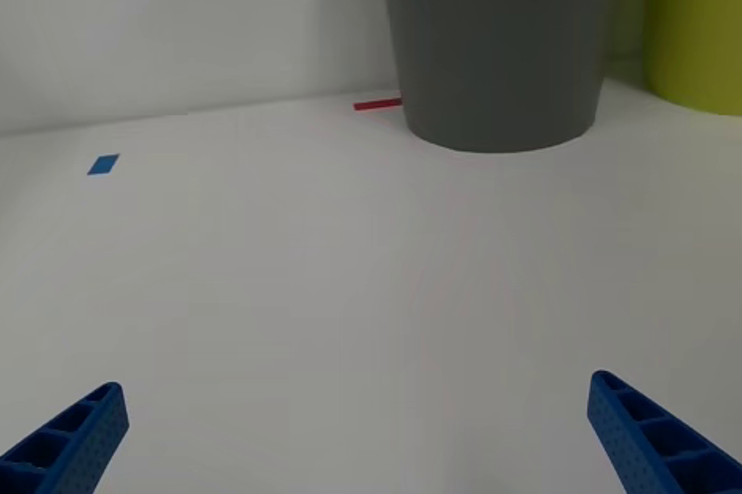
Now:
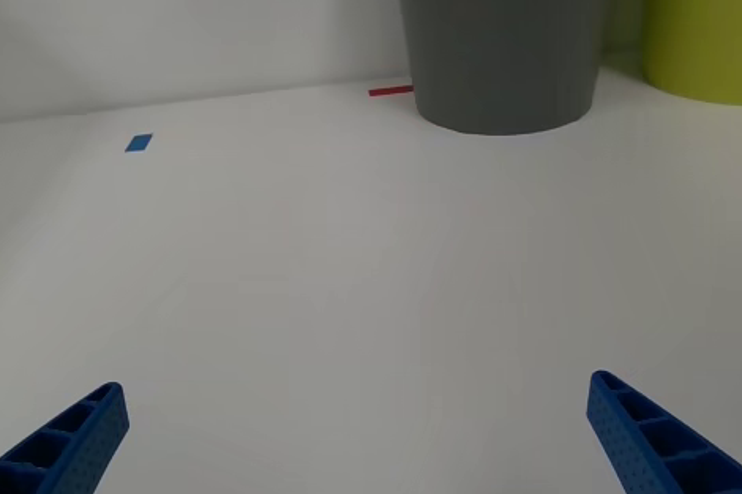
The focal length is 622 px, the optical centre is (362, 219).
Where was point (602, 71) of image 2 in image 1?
[606, 82]
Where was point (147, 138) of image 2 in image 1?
[113, 158]
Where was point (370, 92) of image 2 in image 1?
[355, 106]
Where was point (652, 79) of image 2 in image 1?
[658, 90]
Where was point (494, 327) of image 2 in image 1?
[503, 382]
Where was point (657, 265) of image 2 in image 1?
[684, 304]
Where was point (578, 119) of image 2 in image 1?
[581, 134]
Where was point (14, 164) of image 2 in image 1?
out of view
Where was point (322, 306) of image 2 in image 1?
[303, 357]
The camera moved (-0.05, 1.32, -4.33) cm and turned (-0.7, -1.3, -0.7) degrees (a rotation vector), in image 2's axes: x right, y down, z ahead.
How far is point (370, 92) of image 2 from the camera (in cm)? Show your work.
Match in image 1: (355, 106)
Lens distortion: small
With the camera's turn undone = (355, 106) rotated by (0.7, 1.3, 0.7) degrees = (371, 98)
Parallax in y = 98 − 92 = 6 px, too small to triangulate
Depth ≈ 62.0 cm
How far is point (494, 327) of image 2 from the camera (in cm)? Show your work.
Match in image 1: (503, 382)
Lens distortion: small
With the camera's turn undone = (503, 382) rotated by (0.7, 1.3, 0.7) degrees = (515, 377)
Parallax in y = 377 − 327 = 50 px
Pixels from centre = 377 − 219 = 158 px
Depth = (focal length × move down − pixels from centre × move ahead) ÷ parallax = (622 × 1.32 − 158 × (-4.33)) ÷ 50 = (821.04 − (-684.14)) ÷ 50 = 1505.18 ÷ 50 = 30.1 cm
